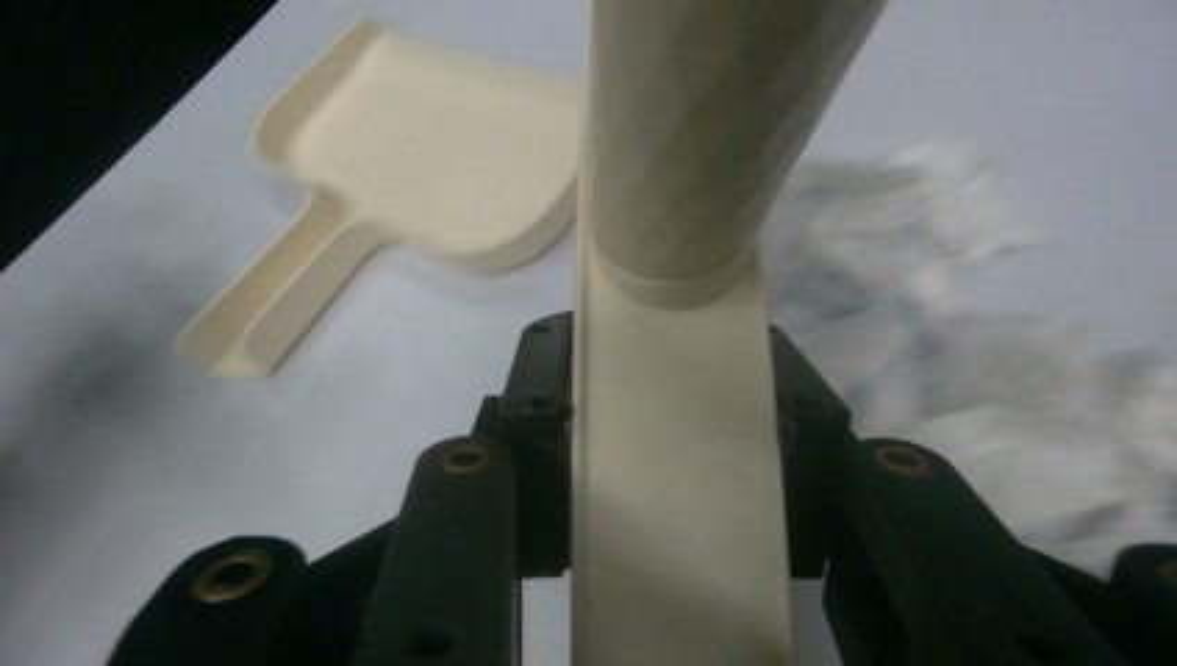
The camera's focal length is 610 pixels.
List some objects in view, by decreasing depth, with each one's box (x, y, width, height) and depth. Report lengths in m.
beige dustpan: [178, 25, 399, 350], 0.257 m
crumpled white paper: [763, 142, 414, 432], 0.137 m

